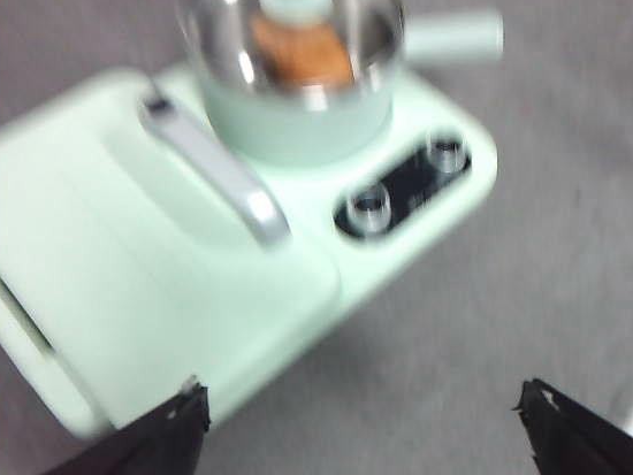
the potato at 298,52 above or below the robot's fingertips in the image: above
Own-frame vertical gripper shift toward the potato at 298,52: up
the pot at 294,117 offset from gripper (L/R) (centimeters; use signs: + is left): +4.9
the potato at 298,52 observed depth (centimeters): 37.3
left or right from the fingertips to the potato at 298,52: left
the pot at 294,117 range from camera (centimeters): 34.6
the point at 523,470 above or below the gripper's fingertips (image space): below
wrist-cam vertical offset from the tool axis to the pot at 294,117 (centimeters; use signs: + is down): -4.6
